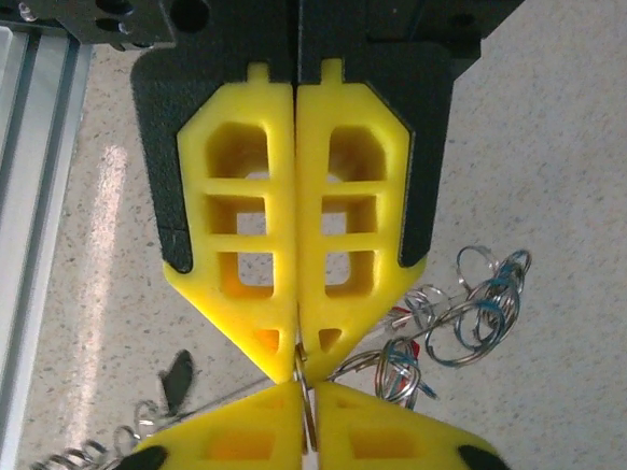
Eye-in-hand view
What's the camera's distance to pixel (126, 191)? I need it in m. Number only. 0.307
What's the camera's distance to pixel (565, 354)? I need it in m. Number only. 0.332
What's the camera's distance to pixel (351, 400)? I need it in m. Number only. 0.079
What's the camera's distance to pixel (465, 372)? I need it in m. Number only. 0.316
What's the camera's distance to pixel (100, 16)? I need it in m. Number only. 0.079
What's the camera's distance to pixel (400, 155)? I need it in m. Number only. 0.075
